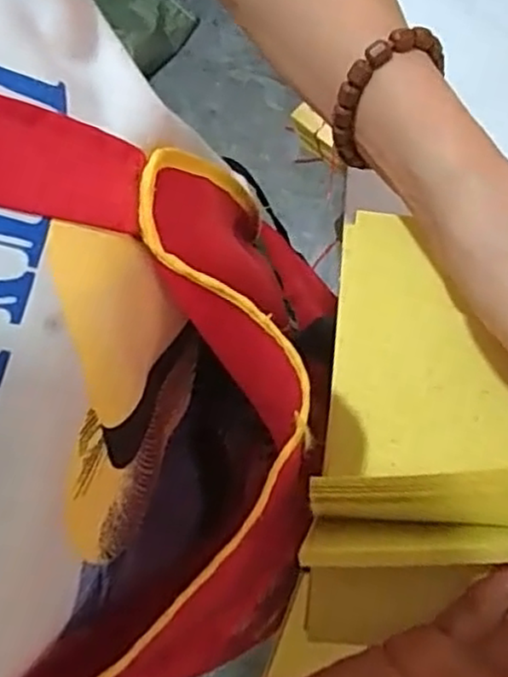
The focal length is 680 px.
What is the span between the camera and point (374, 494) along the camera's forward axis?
0.21 m

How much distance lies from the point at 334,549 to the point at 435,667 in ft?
0.19

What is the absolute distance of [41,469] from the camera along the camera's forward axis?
0.18 m

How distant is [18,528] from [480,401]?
16.8cm

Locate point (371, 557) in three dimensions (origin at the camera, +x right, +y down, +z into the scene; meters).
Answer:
(0.038, 0.064, 0.220)

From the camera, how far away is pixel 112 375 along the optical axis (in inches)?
7.65

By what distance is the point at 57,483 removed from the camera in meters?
0.19

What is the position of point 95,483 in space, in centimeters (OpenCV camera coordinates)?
(-3.8, 3.4, 19.7)

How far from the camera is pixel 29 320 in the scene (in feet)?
0.57

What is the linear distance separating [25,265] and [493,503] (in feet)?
0.48

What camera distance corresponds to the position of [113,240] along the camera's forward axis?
0.18 m

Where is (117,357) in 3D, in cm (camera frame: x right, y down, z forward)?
(-3.4, 0.3, 19.5)

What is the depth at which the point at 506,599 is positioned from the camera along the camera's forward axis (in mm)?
243

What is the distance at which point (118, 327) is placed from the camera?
19.3 cm

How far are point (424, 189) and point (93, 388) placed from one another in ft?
0.38

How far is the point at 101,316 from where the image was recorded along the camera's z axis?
187 mm
